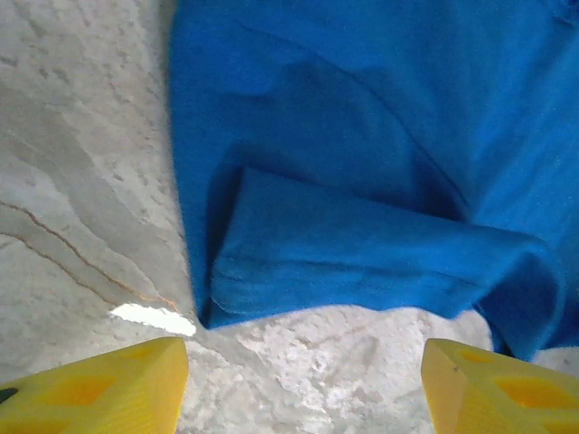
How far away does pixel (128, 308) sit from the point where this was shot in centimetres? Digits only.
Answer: 10.3
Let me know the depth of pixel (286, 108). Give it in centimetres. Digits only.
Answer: 11.3
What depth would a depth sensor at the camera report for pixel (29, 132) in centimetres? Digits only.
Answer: 7.7
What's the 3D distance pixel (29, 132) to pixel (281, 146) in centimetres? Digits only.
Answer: 6.6
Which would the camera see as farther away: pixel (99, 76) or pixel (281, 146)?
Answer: pixel (281, 146)
